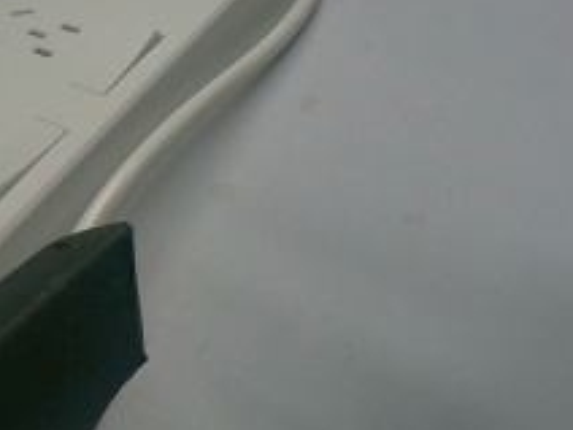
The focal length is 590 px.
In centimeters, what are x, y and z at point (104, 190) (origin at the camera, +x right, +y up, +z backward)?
(-4.8, 0.7, -16.5)

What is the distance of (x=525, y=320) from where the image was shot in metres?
0.141

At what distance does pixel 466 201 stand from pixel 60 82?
12.7 cm

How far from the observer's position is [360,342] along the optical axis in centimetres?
14.7

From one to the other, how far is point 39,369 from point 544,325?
0.378 feet

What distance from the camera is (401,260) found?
0.158 metres

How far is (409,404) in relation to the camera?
136 millimetres

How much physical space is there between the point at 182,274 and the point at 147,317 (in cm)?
1.5

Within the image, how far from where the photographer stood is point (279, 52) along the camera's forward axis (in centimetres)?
21.6

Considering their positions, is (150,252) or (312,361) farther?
(150,252)

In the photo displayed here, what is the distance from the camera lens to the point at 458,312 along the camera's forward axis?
5.75 inches

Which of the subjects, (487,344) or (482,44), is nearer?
(487,344)

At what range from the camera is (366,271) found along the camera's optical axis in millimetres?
158

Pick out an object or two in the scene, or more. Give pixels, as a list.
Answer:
- cord [185,123]

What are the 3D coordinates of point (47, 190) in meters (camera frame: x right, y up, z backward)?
(-0.062, 0.006, -0.163)

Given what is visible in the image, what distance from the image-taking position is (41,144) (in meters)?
0.171

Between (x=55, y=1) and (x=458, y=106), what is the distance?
14.4 centimetres

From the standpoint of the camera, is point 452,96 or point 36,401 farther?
point 452,96
